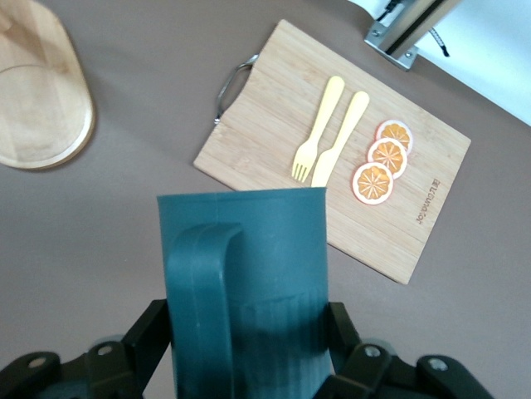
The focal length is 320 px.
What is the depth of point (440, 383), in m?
0.093
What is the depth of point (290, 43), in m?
0.440
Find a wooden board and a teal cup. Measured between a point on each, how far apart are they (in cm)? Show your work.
Wooden board: pixel (247, 153), depth ~ 41.6 cm
Teal cup: pixel (244, 253), depth ~ 11.2 cm
Difference in the image plane ~ 8.3 cm
Depth difference = 41.6 - 11.2 = 30.4 cm
Total distance = sqrt(difference in the image plane**2 + depth difference**2) = sqrt(8.3**2 + 30.4**2) = 31.5 cm
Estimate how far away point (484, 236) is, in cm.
48.2
